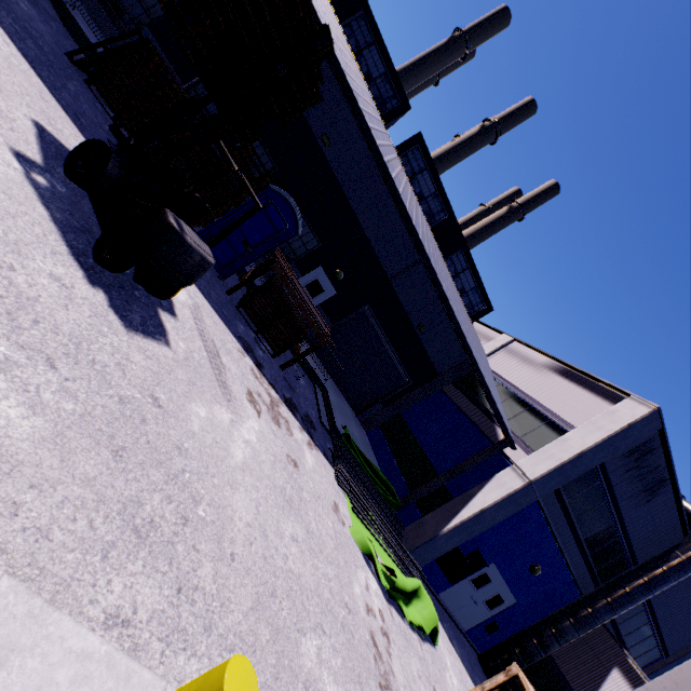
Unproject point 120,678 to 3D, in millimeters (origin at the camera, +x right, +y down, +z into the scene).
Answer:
(-1358, 2009, 2084)

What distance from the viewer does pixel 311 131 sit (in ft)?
46.3

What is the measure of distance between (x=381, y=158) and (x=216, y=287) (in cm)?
559

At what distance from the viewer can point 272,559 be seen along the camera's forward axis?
454 cm

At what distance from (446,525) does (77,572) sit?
482 inches

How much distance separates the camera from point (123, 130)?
371 inches

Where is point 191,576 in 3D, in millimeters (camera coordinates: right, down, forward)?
(-1420, 2128, 3189)

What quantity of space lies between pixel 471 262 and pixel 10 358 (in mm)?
20661

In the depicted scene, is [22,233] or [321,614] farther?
[321,614]

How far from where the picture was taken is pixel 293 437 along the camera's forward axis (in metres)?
8.12

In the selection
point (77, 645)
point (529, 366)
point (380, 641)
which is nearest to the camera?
point (77, 645)

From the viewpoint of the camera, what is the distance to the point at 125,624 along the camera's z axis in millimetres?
2430

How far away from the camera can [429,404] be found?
1862 centimetres

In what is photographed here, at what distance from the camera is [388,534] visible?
10609 millimetres

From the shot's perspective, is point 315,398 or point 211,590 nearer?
point 211,590

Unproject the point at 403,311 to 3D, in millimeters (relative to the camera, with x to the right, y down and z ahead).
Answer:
(2879, -1695, 17219)

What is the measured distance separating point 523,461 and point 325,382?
8.07 m

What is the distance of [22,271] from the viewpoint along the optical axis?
3.35 meters

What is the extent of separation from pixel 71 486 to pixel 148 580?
3.17 ft

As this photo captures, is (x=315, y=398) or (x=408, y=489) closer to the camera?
(x=315, y=398)

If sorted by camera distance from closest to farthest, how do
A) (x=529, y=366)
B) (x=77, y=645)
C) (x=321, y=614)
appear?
(x=77, y=645) → (x=321, y=614) → (x=529, y=366)

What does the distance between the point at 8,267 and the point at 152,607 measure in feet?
10.7

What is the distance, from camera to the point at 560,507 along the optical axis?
12930mm
